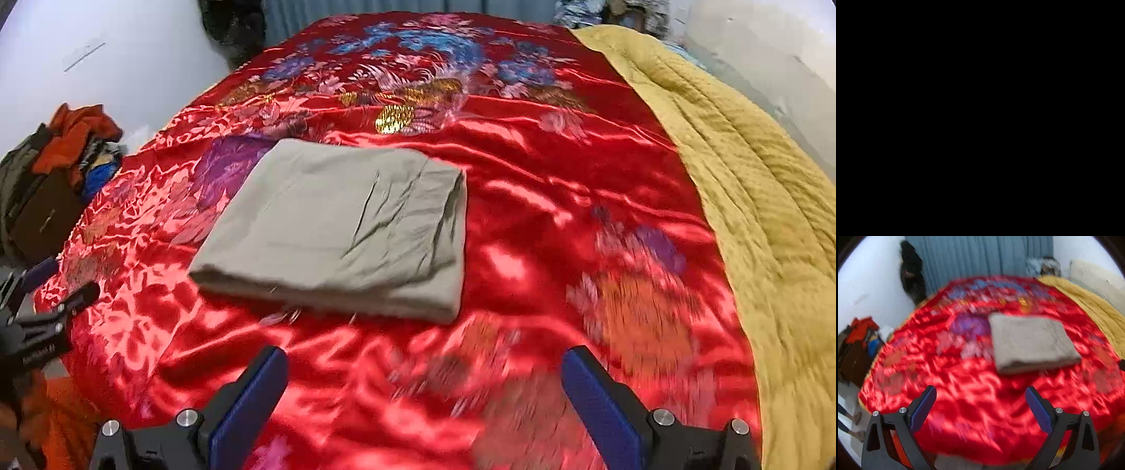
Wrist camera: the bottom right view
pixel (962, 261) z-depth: 1649 mm
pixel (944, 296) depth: 801 mm
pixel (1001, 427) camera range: 178 mm
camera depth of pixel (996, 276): 1254 mm
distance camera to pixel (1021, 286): 848 mm
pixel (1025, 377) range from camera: 245 mm
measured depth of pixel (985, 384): 249 mm
